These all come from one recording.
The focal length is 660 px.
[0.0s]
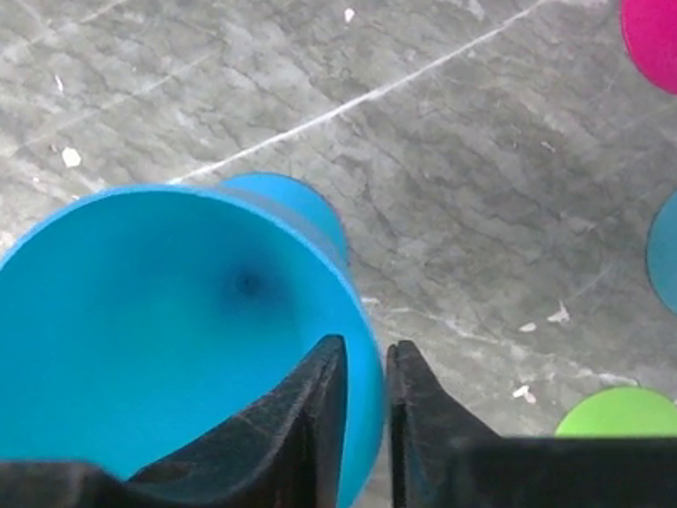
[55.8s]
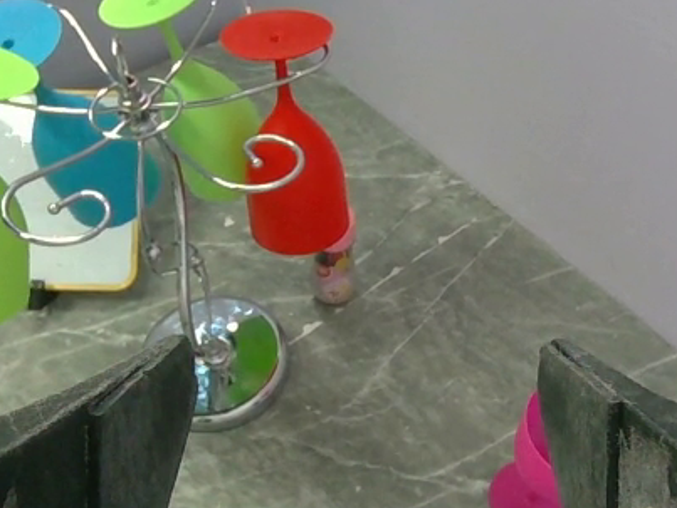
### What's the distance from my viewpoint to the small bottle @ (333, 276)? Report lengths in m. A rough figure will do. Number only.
0.68

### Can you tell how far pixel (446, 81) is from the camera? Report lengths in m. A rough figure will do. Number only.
0.77

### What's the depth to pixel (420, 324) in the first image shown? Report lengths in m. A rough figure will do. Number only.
0.30

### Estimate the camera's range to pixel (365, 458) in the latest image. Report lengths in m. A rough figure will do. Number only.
0.61

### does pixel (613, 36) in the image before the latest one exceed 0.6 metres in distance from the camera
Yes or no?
no

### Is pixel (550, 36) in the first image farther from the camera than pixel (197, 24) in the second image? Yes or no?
no

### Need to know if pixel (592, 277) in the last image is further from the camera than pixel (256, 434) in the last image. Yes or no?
yes

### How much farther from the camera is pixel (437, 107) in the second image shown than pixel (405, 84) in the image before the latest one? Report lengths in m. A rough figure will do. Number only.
0.53

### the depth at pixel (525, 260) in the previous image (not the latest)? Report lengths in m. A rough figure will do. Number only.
0.30

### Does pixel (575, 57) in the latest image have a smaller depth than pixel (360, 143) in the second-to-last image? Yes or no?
no

